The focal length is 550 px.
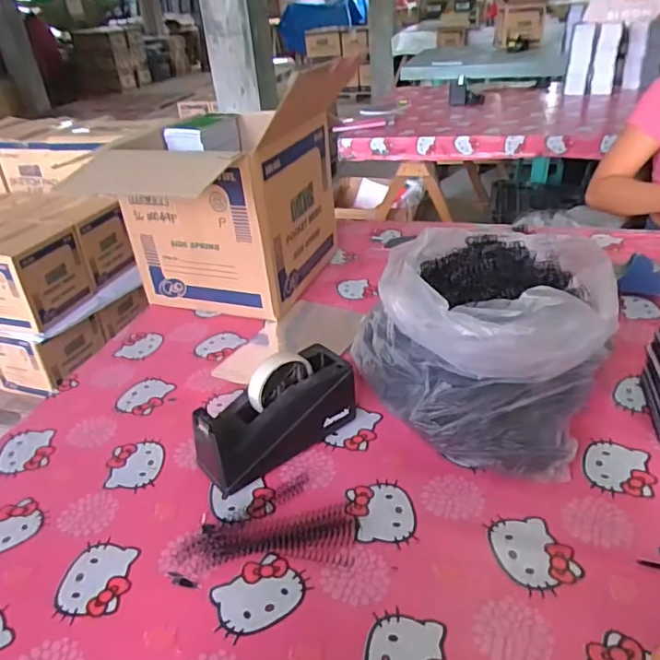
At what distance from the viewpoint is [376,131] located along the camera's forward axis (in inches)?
97.66

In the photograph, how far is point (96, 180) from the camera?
99.7 centimetres

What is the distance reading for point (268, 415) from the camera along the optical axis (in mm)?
658

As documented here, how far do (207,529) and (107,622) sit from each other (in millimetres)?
127

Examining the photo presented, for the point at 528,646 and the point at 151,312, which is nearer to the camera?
the point at 528,646

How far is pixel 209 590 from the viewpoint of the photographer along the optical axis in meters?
0.546

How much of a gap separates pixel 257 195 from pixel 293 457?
1.407ft

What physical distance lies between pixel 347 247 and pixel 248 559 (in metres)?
0.843

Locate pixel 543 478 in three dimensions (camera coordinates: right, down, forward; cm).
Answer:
(24.7, 17.2, 63.0)

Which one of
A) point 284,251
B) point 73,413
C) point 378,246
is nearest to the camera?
point 73,413

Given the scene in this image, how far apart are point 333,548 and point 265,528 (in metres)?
0.080

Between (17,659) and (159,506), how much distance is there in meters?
0.192

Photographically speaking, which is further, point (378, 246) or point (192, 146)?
point (378, 246)

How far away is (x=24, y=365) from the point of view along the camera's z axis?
231.5 centimetres

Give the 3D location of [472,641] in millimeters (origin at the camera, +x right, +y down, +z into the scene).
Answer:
(126, 275, 482)

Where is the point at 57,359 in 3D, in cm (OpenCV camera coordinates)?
(-119.7, 12.8, 239.5)

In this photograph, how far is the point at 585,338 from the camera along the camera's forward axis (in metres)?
0.645

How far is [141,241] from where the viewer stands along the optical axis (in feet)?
3.408

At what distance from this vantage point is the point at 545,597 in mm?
513

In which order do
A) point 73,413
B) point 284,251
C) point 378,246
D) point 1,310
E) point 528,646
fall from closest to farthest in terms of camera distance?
point 528,646
point 73,413
point 284,251
point 378,246
point 1,310

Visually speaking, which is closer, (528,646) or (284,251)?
(528,646)

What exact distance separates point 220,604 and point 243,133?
95.2cm

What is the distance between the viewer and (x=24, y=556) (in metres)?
0.607
